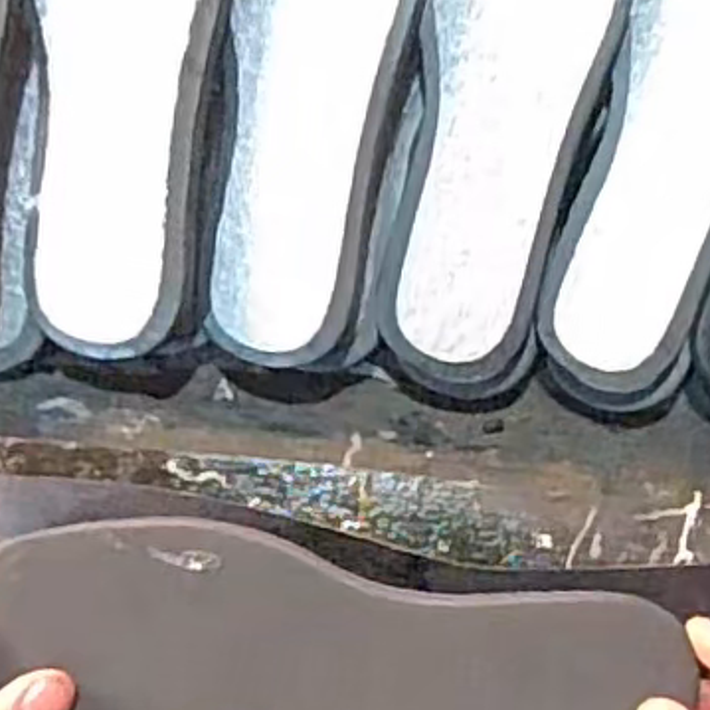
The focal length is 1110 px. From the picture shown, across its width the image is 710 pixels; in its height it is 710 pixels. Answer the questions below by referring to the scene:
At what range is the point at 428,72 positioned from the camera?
44.4 centimetres

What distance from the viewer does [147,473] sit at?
423 millimetres

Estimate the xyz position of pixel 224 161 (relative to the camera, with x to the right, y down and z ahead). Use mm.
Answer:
(-49, -74, 453)

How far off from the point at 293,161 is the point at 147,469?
5.13 inches

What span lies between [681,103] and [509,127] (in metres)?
0.070

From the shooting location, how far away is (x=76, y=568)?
15.01 inches

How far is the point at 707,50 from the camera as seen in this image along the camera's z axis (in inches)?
17.31

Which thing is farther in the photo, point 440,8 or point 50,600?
point 440,8

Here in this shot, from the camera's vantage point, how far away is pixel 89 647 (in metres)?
0.381

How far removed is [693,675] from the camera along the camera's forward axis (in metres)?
0.368

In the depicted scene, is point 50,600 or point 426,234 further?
point 426,234

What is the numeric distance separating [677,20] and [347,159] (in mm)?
143

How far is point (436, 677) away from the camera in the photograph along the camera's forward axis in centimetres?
39.6

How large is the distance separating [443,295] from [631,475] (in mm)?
116

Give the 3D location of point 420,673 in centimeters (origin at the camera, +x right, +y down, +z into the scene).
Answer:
(2.4, 11.6, 39.6)

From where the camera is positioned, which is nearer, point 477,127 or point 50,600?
point 50,600

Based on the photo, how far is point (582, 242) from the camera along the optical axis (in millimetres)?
450

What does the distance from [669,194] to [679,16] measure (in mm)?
70

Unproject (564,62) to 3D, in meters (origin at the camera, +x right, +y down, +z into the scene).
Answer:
(0.083, -0.114, 0.441)

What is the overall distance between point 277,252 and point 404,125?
0.229 feet

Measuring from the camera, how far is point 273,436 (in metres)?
0.462
